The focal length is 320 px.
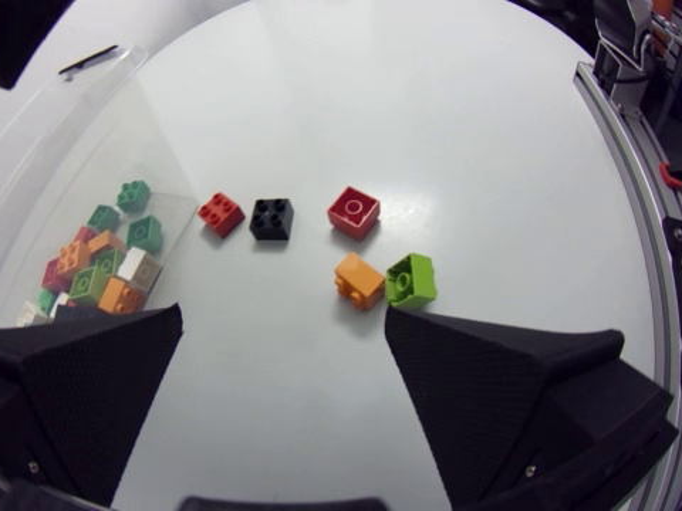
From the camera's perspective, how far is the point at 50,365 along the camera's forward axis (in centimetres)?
3.6

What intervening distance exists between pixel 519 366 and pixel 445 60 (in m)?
0.463

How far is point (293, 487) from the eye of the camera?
182mm

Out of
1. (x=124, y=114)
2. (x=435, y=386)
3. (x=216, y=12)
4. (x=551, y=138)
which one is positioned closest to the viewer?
(x=435, y=386)

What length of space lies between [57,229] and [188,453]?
0.631ft

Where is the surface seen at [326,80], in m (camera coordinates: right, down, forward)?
(-0.013, -0.235, 0.388)

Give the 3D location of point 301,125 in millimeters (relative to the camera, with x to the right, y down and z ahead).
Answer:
(-42, -149, 347)

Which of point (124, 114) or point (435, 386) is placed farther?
point (124, 114)

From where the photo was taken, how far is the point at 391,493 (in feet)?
0.573

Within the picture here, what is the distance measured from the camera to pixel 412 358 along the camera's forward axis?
3.63 inches

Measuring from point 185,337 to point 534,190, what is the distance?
0.346 meters

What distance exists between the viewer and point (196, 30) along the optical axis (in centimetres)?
60.4

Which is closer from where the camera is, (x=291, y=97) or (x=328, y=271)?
(x=328, y=271)

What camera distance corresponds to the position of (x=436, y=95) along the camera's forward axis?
346 mm

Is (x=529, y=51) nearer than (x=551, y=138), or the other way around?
(x=551, y=138)

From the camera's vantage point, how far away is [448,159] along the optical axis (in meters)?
0.297

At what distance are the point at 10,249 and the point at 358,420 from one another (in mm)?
249

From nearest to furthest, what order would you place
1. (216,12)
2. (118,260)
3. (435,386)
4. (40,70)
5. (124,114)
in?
(435,386), (124,114), (118,260), (40,70), (216,12)

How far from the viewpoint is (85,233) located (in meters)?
0.176

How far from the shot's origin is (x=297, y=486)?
0.598ft

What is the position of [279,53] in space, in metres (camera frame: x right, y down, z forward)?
(-0.090, -0.334, 0.449)

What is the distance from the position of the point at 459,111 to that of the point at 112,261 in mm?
384

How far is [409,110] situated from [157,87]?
18.49 inches
